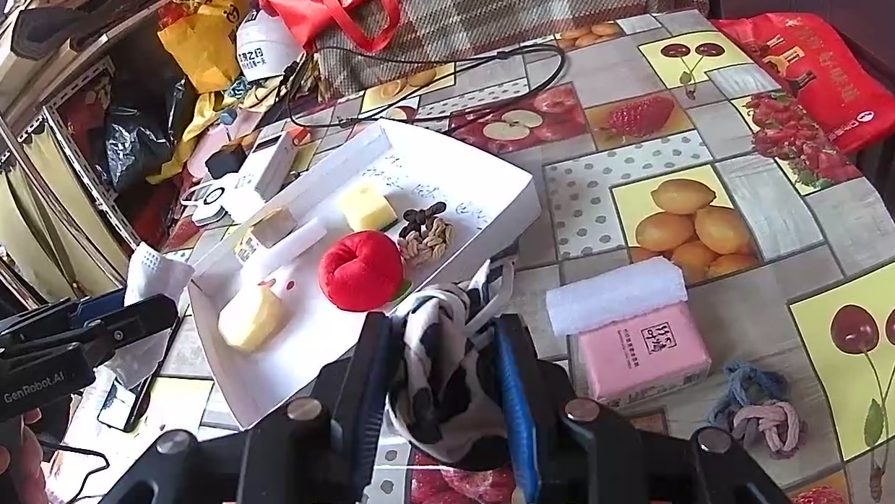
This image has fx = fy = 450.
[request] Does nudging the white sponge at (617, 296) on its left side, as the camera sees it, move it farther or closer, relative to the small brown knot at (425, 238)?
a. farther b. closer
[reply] a. farther
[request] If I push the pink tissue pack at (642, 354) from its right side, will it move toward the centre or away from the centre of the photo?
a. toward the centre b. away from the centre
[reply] a. toward the centre
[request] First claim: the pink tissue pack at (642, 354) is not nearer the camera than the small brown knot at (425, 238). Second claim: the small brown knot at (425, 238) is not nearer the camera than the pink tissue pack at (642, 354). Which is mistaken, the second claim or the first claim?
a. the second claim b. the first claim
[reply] b. the first claim
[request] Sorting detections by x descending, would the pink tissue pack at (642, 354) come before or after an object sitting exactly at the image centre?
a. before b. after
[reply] a. before
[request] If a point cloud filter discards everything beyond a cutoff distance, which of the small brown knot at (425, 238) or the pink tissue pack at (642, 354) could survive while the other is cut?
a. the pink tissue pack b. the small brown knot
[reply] a. the pink tissue pack
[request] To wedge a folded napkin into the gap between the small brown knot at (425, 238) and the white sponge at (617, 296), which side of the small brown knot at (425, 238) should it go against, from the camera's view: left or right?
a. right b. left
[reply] a. right
